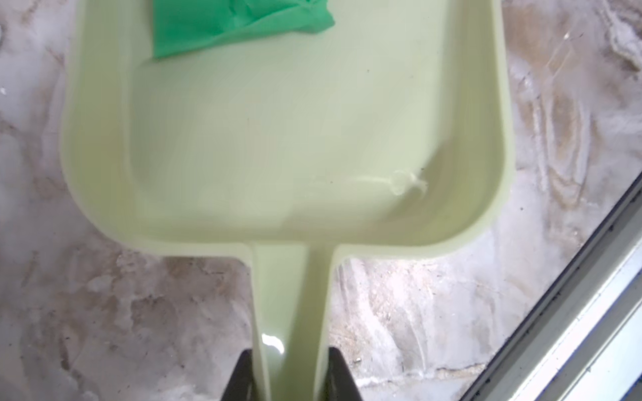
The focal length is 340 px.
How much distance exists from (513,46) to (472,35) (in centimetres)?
7.2

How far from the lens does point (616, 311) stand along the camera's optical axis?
0.179m

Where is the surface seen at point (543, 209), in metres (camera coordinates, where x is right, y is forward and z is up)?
(0.106, 0.174, -0.004)

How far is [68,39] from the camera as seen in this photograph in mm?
155

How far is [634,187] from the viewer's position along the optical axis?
17.8cm

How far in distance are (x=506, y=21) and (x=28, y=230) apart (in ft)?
0.840

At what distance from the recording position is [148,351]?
0.164 meters

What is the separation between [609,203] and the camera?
0.176 meters

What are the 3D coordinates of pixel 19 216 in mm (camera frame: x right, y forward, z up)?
(-153, 157, -8)

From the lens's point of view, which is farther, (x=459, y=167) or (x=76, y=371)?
(x=76, y=371)

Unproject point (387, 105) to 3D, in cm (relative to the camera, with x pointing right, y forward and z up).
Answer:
(2.2, 11.5, 3.0)

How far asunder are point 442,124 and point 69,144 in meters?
0.110

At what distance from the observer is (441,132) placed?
116mm

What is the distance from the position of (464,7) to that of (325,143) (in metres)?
0.065

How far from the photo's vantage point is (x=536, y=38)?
0.170 m

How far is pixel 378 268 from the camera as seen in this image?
0.557 feet

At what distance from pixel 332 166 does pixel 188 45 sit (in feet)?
0.201

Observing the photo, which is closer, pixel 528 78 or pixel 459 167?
pixel 459 167

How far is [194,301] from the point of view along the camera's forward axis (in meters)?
0.164

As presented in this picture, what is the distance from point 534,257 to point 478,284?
2.9cm

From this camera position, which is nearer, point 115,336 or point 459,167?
point 459,167
